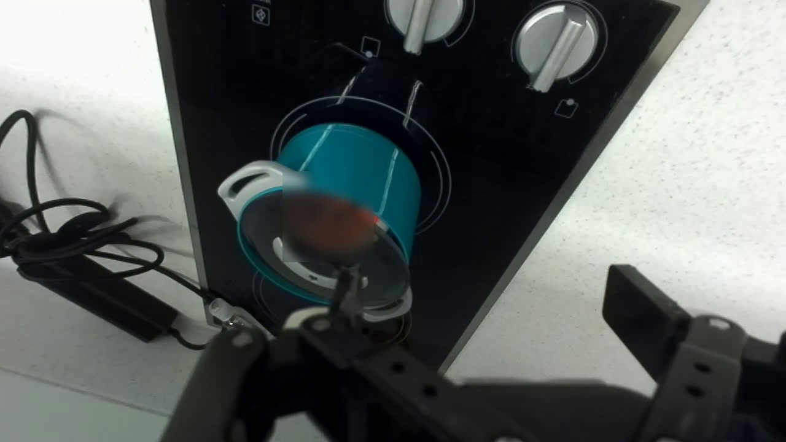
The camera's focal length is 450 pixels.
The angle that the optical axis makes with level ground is 43 deg.
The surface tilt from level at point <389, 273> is 2 deg.
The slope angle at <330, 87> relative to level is 1 deg.
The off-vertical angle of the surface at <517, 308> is 90 deg.
